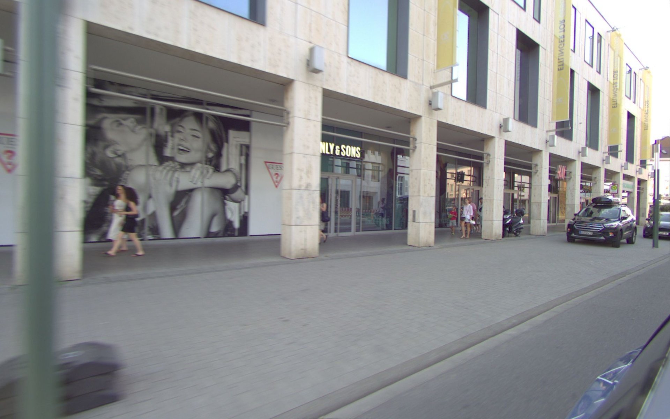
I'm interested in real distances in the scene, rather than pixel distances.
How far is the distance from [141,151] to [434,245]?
9.28 m

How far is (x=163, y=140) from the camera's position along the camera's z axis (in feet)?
31.7

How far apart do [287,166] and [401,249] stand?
173 inches

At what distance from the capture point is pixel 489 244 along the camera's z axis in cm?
1260

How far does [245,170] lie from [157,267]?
4.90 meters

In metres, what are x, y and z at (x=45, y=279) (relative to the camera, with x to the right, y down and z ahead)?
(-4.59, 1.15, 5.58)

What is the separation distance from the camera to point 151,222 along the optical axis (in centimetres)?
951

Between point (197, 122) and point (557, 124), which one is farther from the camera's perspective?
point (557, 124)

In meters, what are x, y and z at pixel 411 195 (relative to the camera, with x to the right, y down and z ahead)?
(2.76, -0.34, 11.81)

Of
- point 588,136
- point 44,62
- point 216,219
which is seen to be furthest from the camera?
point 588,136

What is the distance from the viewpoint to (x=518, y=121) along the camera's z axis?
1563 cm

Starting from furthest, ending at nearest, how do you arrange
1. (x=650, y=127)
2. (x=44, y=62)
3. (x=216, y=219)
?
(x=650, y=127)
(x=216, y=219)
(x=44, y=62)

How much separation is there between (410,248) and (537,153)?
37.8 feet

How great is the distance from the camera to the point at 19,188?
5.37 m

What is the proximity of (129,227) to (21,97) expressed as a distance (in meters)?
3.32

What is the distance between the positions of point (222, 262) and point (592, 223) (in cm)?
1447

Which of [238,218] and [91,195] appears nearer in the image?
[91,195]

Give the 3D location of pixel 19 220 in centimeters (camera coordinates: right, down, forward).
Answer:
(-482, 22, 537)

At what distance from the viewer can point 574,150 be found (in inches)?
792

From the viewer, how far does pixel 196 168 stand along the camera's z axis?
403 inches

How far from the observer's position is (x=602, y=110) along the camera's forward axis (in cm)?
2320

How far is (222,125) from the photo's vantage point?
1067cm

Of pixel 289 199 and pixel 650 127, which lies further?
pixel 650 127
